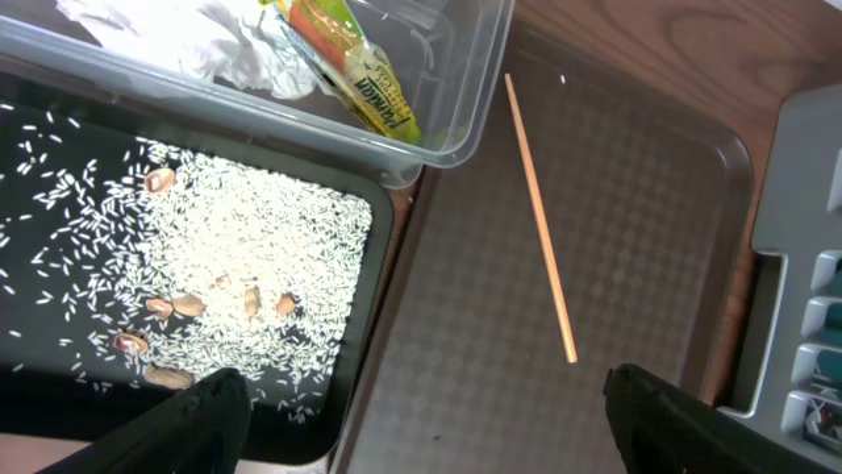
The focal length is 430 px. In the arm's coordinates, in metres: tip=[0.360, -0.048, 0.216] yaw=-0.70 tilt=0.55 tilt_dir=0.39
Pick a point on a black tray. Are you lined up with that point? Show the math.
Black tray: at (50, 407)
Where the gripper would land: (336, 292)
Offset right in the image ≈ -0.170 m
Offset up in the image ≈ -0.068 m
Image right, in the arm's axes = (cos(yaw), sin(yaw)) = (cos(-0.70), sin(-0.70)) = (0.765, -0.644)
Image up, in the arm's axes = (-sin(yaw), cos(yaw)) = (0.644, 0.765)
Move = offset right × image right + offset up × image up = -0.170 × (0.765, -0.644) + (-0.068) × (0.644, 0.765) = (-0.174, 0.057) m
Goal = tip + move = (0.360, -0.048) + (-0.174, 0.057) = (0.186, 0.009) m
Distance to move = √((-0.174)² + 0.057²) = 0.183 m
Lined up (within 0.02 m)? 0.183 ≥ 0.02, so no
